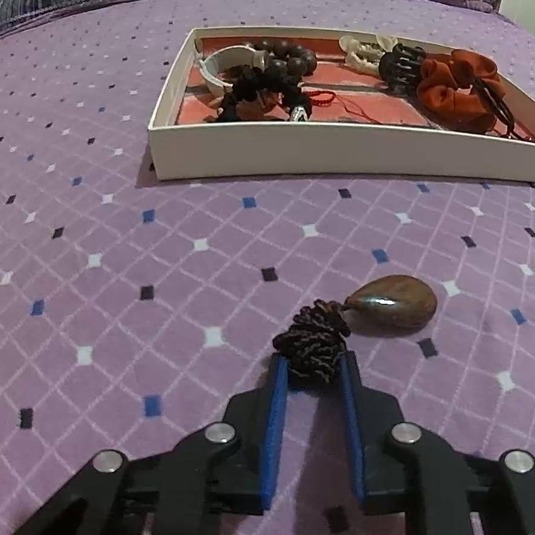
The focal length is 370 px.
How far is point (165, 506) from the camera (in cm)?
5.5
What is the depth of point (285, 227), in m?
0.182
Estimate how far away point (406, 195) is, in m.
0.211
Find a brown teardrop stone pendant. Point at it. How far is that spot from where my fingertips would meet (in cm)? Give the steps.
Where the fingertips would meet: at (309, 362), depth ≈ 13.1 cm
Brown teardrop stone pendant: at (395, 301), depth ≈ 14.2 cm
Forward = object depth - fingertip depth = 14.2 - 13.1 = 1.1 cm
Right of the fingertips ≈ 3.3 cm
Down from the fingertips ≈ -2.1 cm
Straight-line distance = sqrt(forward^2 + right^2 + down^2) = sqrt(1.1^2 + 3.3^2 + (-2.1)^2) = 4.1 cm
